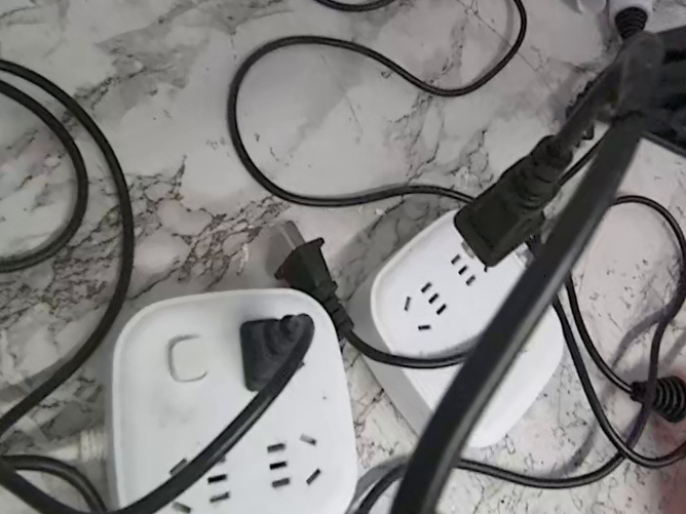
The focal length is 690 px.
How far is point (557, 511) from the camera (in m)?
0.356
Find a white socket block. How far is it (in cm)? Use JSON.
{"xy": [272, 497], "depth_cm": 26.9}
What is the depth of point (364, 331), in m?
0.327
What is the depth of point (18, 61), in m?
0.323
